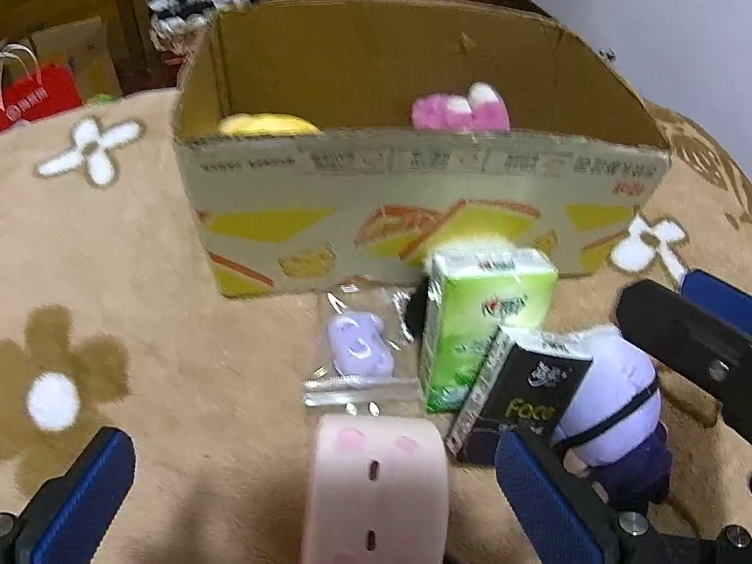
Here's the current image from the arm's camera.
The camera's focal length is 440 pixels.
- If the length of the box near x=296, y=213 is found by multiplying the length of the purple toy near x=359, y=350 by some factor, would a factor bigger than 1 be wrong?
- No.
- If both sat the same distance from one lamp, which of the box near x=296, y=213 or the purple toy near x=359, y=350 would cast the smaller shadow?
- The purple toy.
